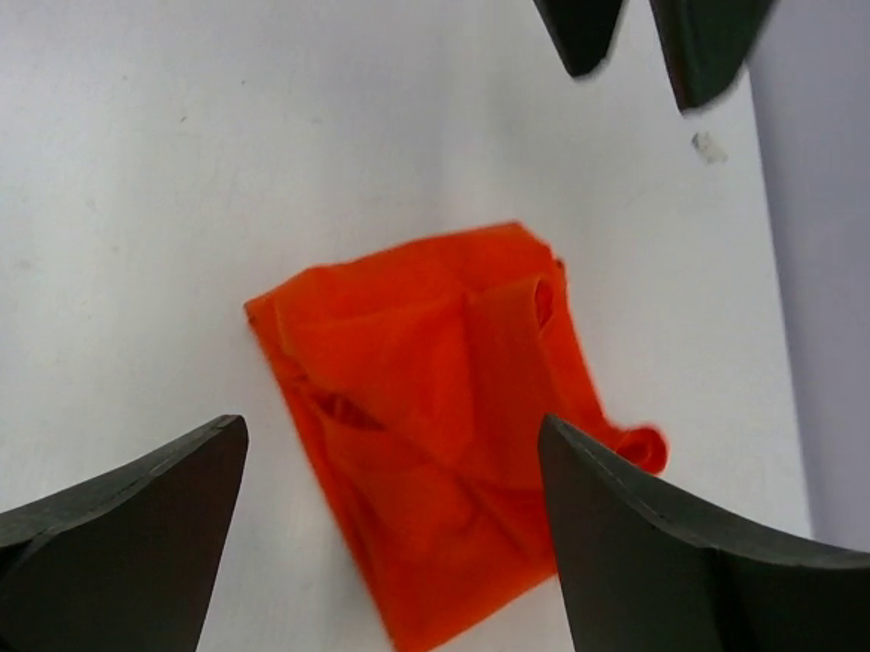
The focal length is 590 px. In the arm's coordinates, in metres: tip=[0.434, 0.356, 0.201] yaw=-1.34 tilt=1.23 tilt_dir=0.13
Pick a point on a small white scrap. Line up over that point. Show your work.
Small white scrap: pixel (711, 152)
Spot straight below the gripper: (310, 500)
Gap right in the picture ≈ 0.294 m
Gap up in the picture ≈ 0.280 m
Picture right, in the arm's axes = (cos(yaw), sin(yaw)) = (cos(-1.34), sin(-1.34)) = (0.229, -0.973)
Picture up, in the arm's axes = (-sin(yaw), cos(yaw)) = (0.973, 0.229)
Move = gap right × picture right + gap up × picture up = 0.294 × (0.229, -0.973) + 0.280 × (0.973, 0.229) = (0.340, -0.222) m
Target = tip + move = (0.434, 0.356) + (0.340, -0.222) = (0.774, 0.134) m
Distance to move = √(0.340² + (-0.222)²) = 0.406 m
Lined up to begin with (within 0.02 m)? 0.406 ≥ 0.02, so no
